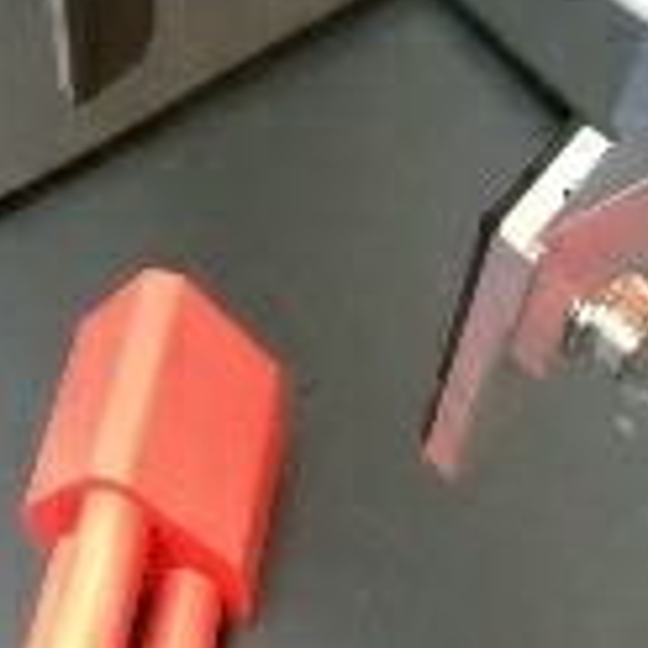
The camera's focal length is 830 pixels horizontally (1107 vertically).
depth check: the spot at pixel [13, 360] vs the spot at pixel [529, 634], which is farther
Reply in plain English.

That's the spot at pixel [13, 360].

what is distance of the spot at pixel [387, 629] to the camera
(in centimetres) Reply in plain English.

20.0 cm from the camera.

For this photo, is the spot at pixel [582, 597] or the spot at pixel [576, 23] closer to the camera? Reply in plain English.

That would be the spot at pixel [582, 597].

I'd like the distance from the camera to the spot at pixel [460, 645]. (in centimetres) Reply in plain English.

Maybe 19.9 cm.

